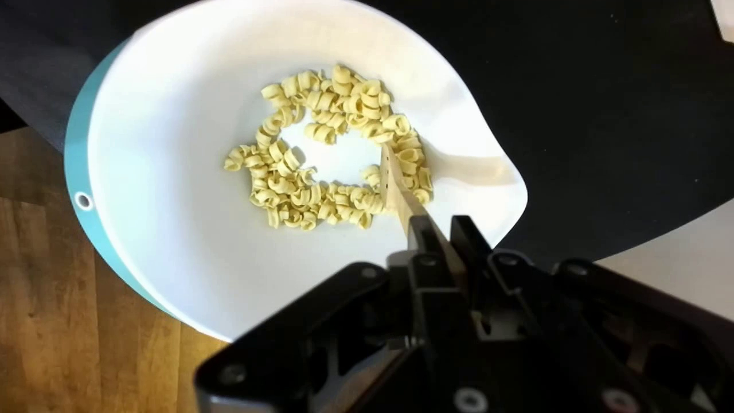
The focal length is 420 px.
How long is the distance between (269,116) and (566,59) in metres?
0.291

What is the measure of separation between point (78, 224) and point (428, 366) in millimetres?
1778

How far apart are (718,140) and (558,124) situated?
0.164 metres

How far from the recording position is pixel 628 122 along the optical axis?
1.401ft

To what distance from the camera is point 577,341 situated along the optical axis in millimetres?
85

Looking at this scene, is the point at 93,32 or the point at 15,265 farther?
the point at 15,265

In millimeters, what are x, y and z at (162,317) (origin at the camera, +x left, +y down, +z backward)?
(803, 427, -1631)

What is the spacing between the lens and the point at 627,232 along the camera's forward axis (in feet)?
1.530

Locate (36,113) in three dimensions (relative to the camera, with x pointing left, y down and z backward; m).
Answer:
(0.374, -0.105, -0.474)

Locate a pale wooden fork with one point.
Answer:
[395, 187]

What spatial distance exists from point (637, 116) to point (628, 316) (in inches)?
15.66

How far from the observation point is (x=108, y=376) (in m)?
1.753

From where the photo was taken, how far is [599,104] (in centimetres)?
42.2

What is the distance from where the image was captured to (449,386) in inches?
2.83

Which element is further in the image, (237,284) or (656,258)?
(656,258)

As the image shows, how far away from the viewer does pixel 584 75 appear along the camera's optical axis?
1.356ft

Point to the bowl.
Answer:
(189, 269)

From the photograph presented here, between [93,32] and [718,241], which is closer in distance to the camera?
[93,32]

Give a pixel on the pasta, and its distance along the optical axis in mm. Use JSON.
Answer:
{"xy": [350, 97], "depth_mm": 361}

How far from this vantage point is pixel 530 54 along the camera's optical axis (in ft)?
1.341
